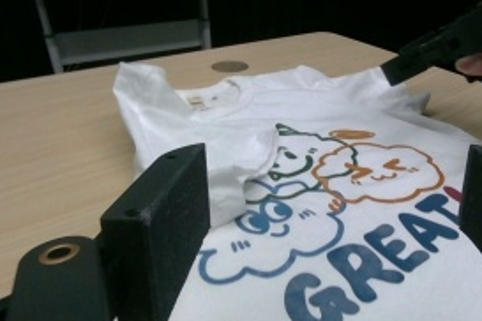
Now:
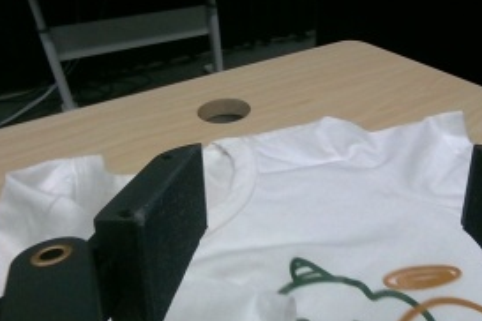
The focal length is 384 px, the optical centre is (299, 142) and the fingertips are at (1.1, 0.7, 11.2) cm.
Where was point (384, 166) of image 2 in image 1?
[336, 90]
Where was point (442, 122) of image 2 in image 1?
[378, 72]
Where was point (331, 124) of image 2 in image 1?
[303, 69]
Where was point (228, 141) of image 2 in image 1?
[235, 78]
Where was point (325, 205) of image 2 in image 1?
[298, 107]
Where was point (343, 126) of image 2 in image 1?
[312, 71]
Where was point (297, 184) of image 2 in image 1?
[280, 97]
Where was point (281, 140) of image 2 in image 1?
[270, 78]
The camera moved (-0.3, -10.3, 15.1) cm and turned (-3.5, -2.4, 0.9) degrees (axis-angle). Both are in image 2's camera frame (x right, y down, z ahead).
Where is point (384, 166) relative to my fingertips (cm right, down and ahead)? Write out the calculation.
Same point in image 1: (336, 90)
Lens distortion: small
Without the rotation = (336, 90) rotated by (3.5, 2.4, -0.9) degrees = (352, 65)
Parallax in y = 65 - 166 = -101 px
Pixels from centre = 65 - 142 = -77 px
Depth = (focal length * move down - pixels from centre * move ahead) / parallax = (384 * (-10.3) - (-77) * 15.1) / (-101) = (-3955.2 - (-1162.7)) / (-101) = -2792.5 / (-101) = 27.6 cm
Right of the camera = (x - centre x) * depth / focal length = (384 - 299) * 27.6 / 384 = 6.1 cm
Down from the camera = (y - centre y) * depth / focal length = (166 - 142) * 27.6 / 384 = 1.7 cm
From the fingertips = (right, down, depth) - fingertips = (6.1, 1.7, 27.6) - (1.1, 0.7, 11.2) = (5.0, 1.0, 16.4) cm
Is that point where the fingertips would close? no
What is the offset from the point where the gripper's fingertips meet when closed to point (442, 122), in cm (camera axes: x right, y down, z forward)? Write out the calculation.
Same point in image 1: (378, 72)
Lens distortion: small
Without the rotation = (378, 72) rotated by (3.5, 2.4, -0.9) degrees = (395, 45)
Parallax in y = 45 - 122 = -77 px
Pixels from centre = 45 - 142 = -97 px
Depth = (focal length * move down - pixels from centre * move ahead) / parallax = (384 * (-10.3) - (-97) * 15.1) / (-77) = (-3955.2 - (-1464.7)) / (-77) = -2490.5 / (-77) = 32.3 cm
Right of the camera = (x - centre x) * depth / focal length = (442 - 299) * 32.3 / 384 = 12.0 cm
Down from the camera = (y - centre y) * depth / focal length = (122 - 142) * 32.3 / 384 = -1.7 cm
From the fingertips = (right, down, depth) - fingertips = (12.0, -1.7, 32.3) - (1.1, 0.7, 11.2) = (10.9, -2.4, 21.1) cm
Is that point where the fingertips would close? no
